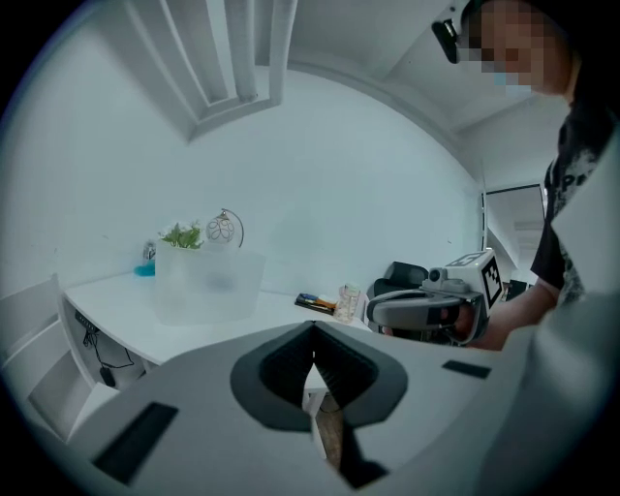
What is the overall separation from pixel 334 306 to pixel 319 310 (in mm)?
81

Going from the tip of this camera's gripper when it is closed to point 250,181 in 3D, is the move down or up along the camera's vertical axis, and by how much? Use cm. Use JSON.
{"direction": "up", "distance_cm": 44.0}

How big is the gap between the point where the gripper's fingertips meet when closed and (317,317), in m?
0.585

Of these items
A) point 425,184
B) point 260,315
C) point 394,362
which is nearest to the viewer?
point 394,362

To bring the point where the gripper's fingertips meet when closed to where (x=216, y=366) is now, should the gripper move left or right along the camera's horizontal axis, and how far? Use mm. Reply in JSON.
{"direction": "left", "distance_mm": 49}

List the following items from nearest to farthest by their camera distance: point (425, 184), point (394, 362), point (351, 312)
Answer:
point (394, 362)
point (351, 312)
point (425, 184)

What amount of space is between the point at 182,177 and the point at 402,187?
1.530m

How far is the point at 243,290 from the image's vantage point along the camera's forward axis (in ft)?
1.546

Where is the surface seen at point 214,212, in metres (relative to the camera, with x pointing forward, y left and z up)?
(0.730, 0.545, 0.204)

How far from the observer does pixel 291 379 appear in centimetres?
7.1

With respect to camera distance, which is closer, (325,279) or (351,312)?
(351,312)

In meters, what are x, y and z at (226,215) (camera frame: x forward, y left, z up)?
(0.636, 0.405, 0.159)

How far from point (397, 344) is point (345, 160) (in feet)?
3.445

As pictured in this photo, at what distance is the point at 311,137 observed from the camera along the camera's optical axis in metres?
0.824

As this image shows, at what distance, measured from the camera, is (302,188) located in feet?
2.716

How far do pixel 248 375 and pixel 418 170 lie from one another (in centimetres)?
154.7

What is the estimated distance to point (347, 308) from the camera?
633mm

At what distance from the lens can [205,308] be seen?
38.6 centimetres

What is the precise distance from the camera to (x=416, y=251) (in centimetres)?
102.7

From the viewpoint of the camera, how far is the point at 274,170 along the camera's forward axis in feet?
2.592

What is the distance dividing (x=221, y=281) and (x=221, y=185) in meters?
0.614

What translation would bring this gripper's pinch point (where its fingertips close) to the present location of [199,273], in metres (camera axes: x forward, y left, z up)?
(0.256, 0.336, -0.020)

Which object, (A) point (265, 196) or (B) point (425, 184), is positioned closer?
(A) point (265, 196)

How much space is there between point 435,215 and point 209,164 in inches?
70.47

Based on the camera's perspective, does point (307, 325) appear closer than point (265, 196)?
Yes

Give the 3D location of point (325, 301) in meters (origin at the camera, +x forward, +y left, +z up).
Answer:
(0.747, -0.076, -0.283)

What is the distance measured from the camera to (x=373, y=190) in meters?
0.925
